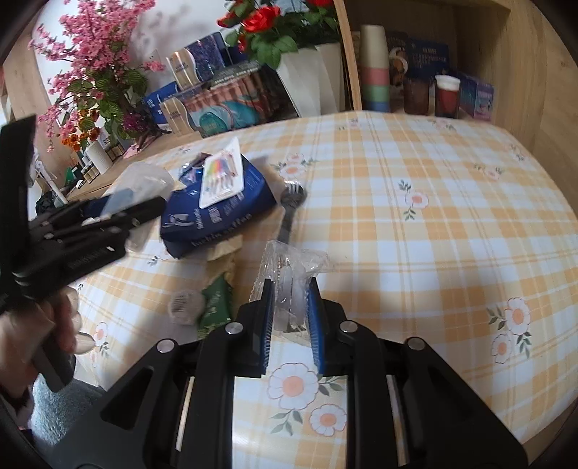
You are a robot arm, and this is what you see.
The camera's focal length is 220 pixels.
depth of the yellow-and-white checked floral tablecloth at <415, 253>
Approximately 7 inches.
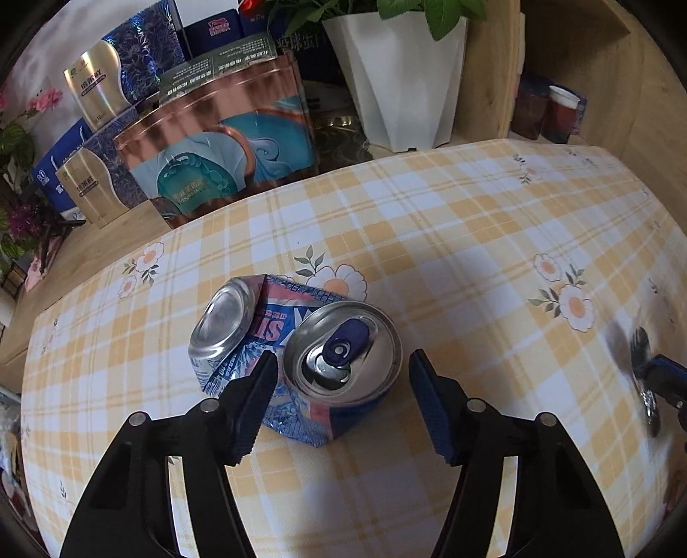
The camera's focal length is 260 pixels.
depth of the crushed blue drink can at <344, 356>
Approximately 4 inches.
